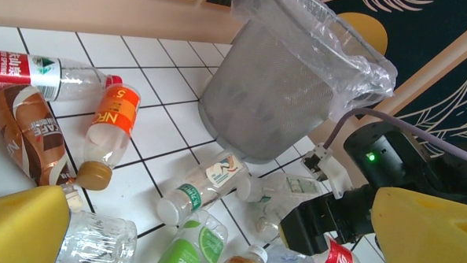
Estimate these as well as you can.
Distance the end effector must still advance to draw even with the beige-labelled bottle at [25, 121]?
230 millimeters
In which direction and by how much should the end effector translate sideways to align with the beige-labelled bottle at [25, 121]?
left by 221 millimeters
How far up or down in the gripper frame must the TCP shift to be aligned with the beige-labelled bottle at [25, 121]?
down by 120 millimeters
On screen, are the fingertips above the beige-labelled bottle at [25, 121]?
no
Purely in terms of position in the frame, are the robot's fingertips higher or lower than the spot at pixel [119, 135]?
lower
